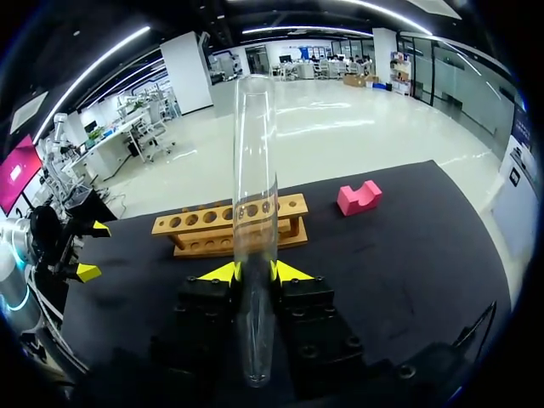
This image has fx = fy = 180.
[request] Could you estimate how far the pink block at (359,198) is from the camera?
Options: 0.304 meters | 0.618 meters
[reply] 0.304 meters
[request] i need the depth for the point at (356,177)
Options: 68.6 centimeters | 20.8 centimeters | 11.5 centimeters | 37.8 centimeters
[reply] 37.8 centimeters
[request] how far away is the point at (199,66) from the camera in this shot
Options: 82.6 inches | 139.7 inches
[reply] 139.7 inches
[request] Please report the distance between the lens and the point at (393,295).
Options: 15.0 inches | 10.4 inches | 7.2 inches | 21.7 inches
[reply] 7.2 inches
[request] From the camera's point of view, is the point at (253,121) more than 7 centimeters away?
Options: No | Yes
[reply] Yes
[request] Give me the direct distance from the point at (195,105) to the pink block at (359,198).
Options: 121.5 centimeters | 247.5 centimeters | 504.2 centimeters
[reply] 504.2 centimeters
